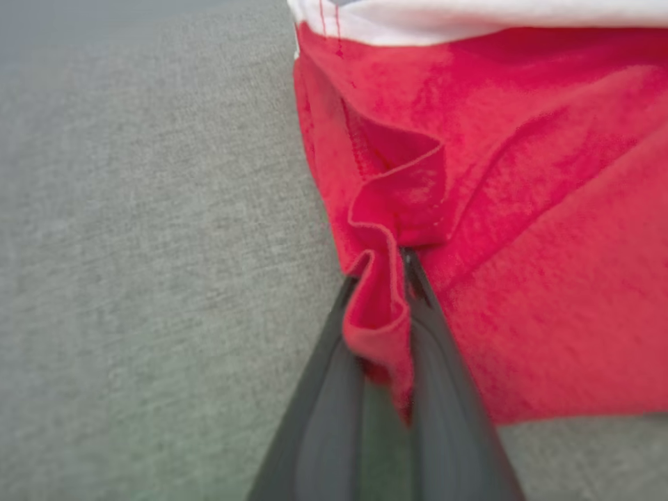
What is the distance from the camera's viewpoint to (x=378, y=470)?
0.076m

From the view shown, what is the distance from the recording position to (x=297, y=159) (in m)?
0.113

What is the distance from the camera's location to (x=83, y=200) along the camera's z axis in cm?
11.5

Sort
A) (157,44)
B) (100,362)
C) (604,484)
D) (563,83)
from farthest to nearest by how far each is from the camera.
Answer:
(157,44), (563,83), (100,362), (604,484)

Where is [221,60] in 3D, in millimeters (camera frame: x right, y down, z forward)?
(-46, -78, 142)

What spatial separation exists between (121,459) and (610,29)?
0.662 feet

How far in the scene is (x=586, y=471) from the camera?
71 mm

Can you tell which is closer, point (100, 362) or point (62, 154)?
point (100, 362)

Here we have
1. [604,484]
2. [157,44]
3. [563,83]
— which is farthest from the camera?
[157,44]

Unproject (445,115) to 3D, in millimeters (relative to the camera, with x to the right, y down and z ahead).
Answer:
(38, -45, 109)

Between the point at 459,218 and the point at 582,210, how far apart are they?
0.120 ft

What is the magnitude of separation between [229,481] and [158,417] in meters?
0.023

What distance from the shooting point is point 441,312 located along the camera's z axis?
0.077m

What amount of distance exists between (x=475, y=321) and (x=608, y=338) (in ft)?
0.111

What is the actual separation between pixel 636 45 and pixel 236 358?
0.176m

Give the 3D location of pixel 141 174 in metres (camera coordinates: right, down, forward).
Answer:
(-0.062, -0.025, 0.117)

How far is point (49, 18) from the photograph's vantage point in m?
0.177

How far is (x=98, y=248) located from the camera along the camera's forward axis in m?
0.106

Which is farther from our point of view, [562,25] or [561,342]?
[562,25]

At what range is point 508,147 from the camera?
101 millimetres

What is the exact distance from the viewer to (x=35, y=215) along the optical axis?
115 millimetres

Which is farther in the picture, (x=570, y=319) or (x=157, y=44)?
(x=157, y=44)

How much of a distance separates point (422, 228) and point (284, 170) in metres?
0.050
